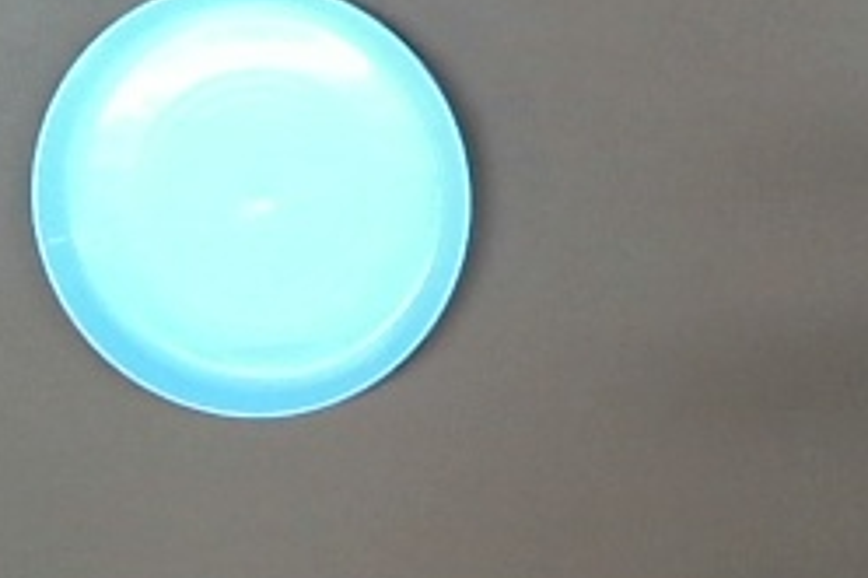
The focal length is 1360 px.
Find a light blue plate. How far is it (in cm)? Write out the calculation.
Position in the image: (250, 187)
Opposite edges: (33, 197), (470, 197)
Apparent size = 470 − 33 = 437 px
Real size ≈ 18.7 cm
Depth = focal length × real size / apparent size = 1360 × 18.7 / 437 = 58.2 cm
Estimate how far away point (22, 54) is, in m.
0.583
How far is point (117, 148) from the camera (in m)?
0.583
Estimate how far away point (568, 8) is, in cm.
57.9
